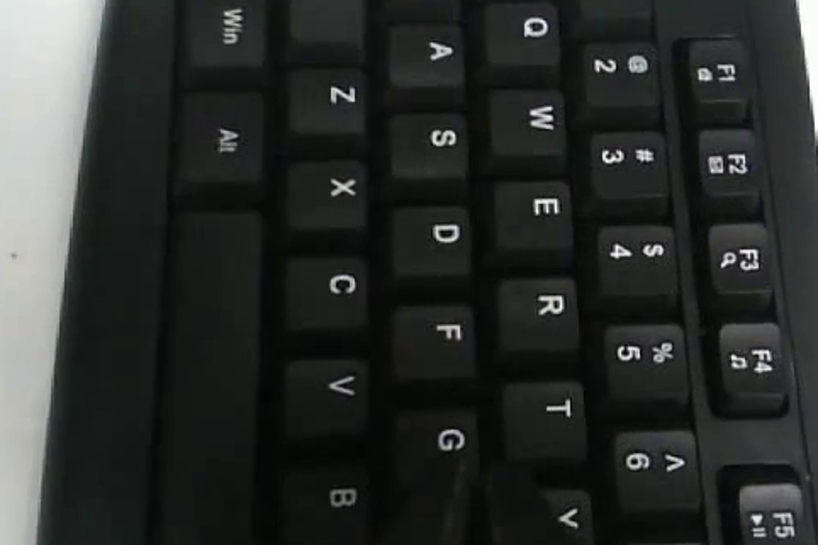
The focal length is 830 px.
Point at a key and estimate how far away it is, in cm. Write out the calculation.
Pixel: (224, 33)
Opposite edges: (184, 36), (267, 36)
Apparent span = 267 - 184 = 83 px
Actual span ≈ 1.6 cm
Distance = focal length * actual span / apparent span = 830 * 1.6 / 83 = 16.0 cm
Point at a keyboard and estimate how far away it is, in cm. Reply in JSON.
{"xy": [418, 211], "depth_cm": 15.4}
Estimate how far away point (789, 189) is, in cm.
16.0
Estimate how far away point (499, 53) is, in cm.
16.2
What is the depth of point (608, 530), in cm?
14.2
